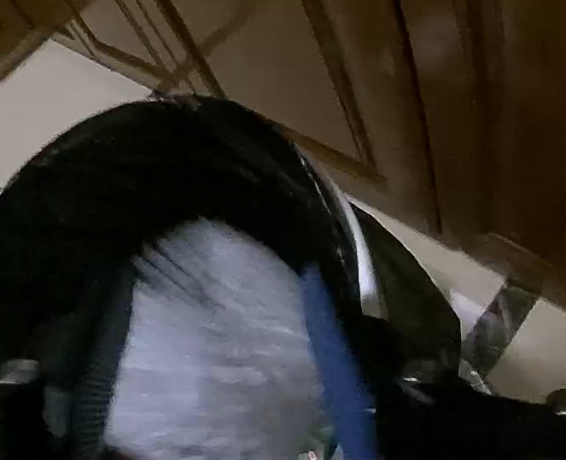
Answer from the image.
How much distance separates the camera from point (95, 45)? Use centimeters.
108.8 centimeters or so.
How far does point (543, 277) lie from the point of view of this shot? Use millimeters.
562 millimeters from the camera.
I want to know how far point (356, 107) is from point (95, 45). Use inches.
About 31.1 inches.
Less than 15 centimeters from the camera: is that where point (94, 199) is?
nope
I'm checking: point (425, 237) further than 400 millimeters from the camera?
yep
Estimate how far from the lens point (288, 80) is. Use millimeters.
That's 610 millimeters.
